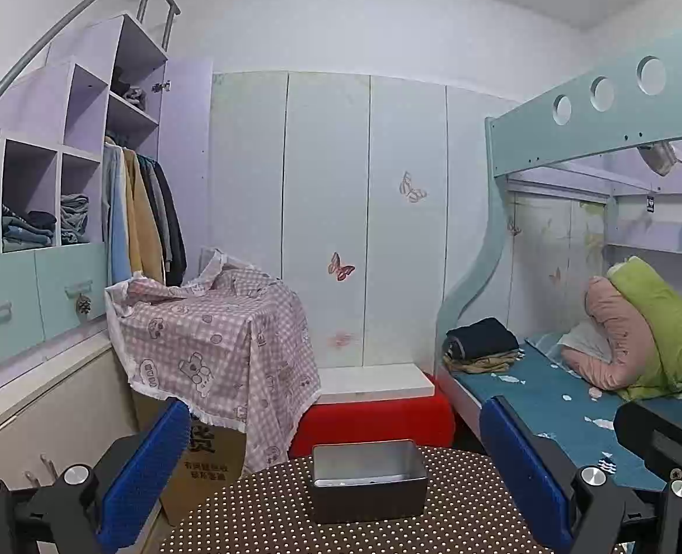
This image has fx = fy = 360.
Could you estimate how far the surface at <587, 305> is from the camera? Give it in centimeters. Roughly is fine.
150 centimeters
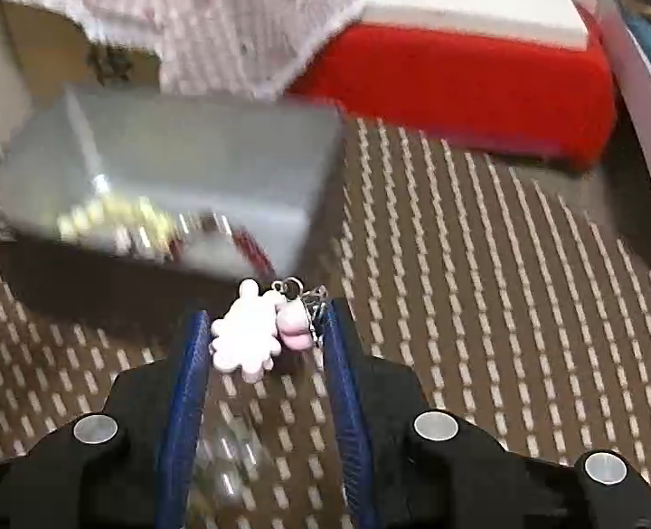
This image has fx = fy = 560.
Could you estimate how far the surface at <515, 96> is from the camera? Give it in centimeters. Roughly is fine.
119 centimeters
